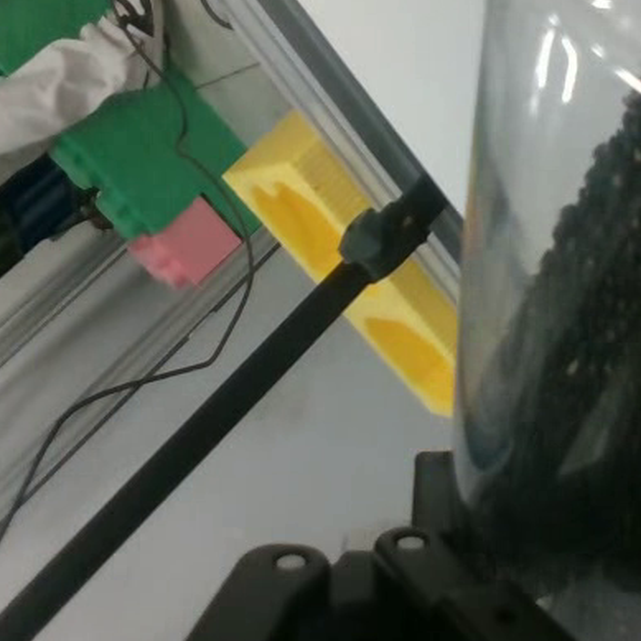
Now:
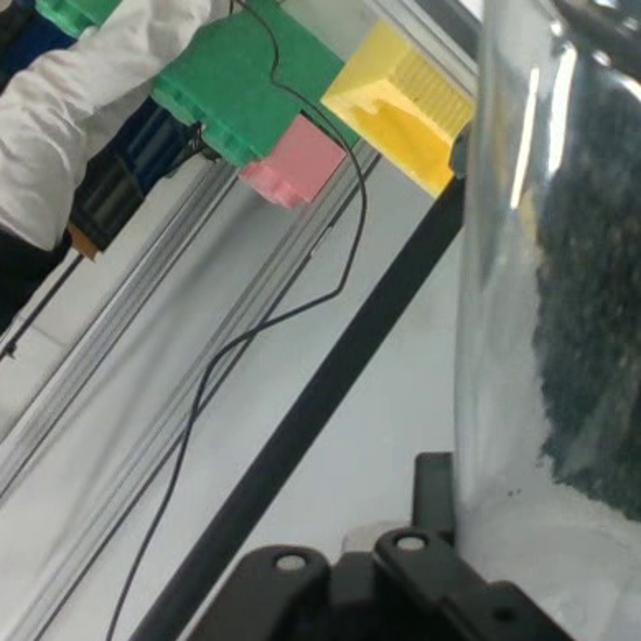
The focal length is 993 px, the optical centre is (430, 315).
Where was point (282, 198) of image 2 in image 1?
[169, 276]
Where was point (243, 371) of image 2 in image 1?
[96, 446]
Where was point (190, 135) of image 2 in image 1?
[83, 201]
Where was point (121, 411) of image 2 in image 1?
out of view
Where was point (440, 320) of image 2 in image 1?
[310, 416]
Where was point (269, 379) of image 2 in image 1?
[123, 458]
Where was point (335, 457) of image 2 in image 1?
[179, 545]
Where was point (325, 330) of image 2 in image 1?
[191, 413]
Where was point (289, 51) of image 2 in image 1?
[198, 134]
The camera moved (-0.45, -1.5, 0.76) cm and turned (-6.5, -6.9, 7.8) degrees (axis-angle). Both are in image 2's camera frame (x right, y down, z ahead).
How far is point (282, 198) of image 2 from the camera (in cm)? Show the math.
Same point in image 1: (169, 276)
Lens distortion: small
With the camera's turn undone = (169, 276) rotated by (6.5, 6.9, -7.8) degrees = (281, 192)
Parallax in y = 192 - 198 = -6 px, too small to triangulate
Depth ≈ 231.4 cm
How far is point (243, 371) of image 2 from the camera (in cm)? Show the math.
Same point in image 1: (96, 446)
Lens distortion: small
With the camera's turn undone = (96, 446) rotated by (6.5, 6.9, -7.8) degrees = (239, 365)
Parallax in y = 365 - 371 = -6 px, too small to triangulate
Depth ≈ 215.9 cm
